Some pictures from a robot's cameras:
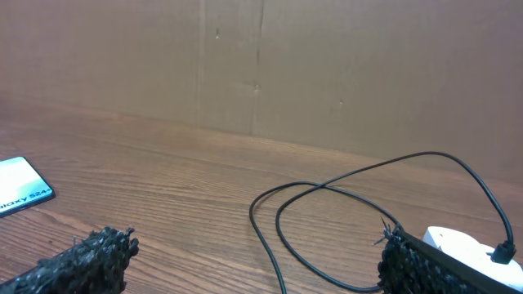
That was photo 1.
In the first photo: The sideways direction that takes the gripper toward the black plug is right.
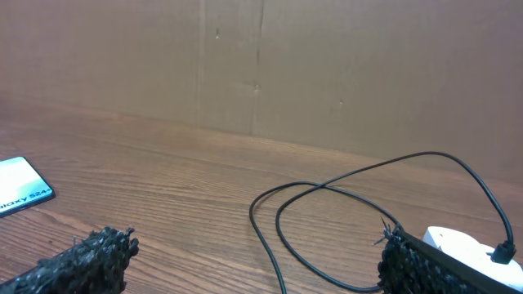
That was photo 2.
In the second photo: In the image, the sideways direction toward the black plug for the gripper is right.
